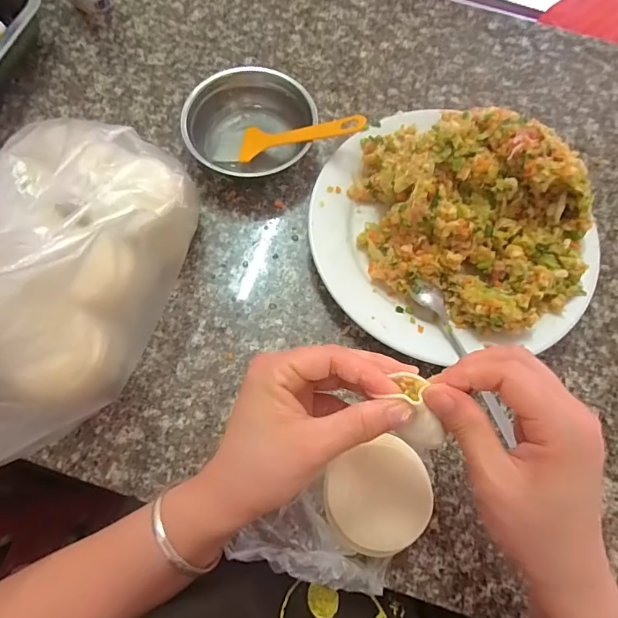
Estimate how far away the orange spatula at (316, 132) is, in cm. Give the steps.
Edge pixels: (239, 151), (366, 117)
Physical size ≈ 12.0 cm
Size in the image = √((366 − 239)² + (151 − 117)²) = 131 px
Focal length ≈ 440 px
Depth = focal length × physical size / size in the image = 440 × 12.0 / 131 = 40.3 cm
